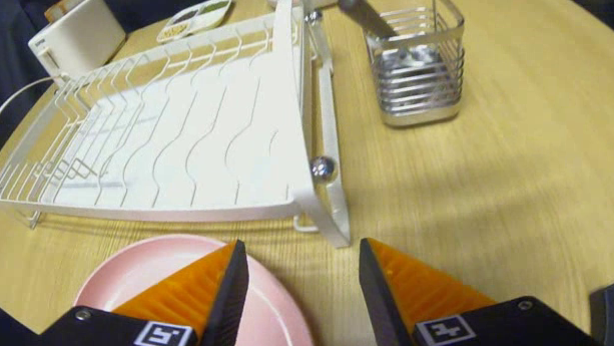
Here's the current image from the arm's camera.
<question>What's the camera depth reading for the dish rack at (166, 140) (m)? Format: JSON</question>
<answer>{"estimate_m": 0.341}</answer>
